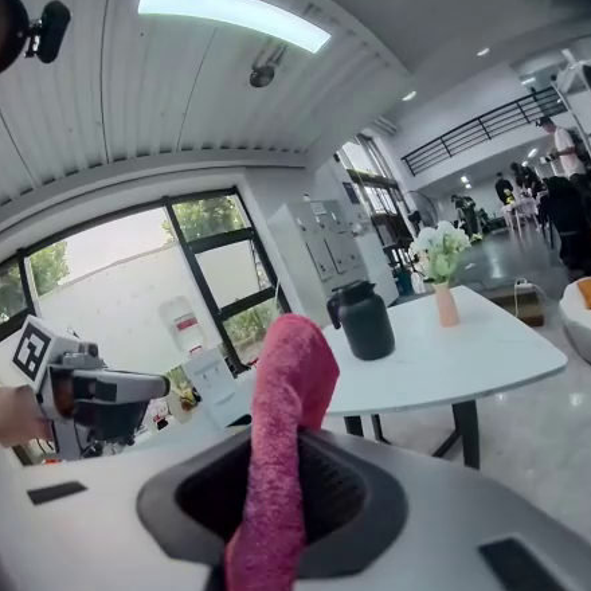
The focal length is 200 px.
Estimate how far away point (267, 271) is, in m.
2.58
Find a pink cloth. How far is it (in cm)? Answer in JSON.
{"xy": [298, 370], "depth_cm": 10.2}
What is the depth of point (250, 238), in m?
2.49
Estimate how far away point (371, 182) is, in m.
4.30
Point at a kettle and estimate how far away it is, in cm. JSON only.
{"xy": [355, 309], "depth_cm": 52.2}
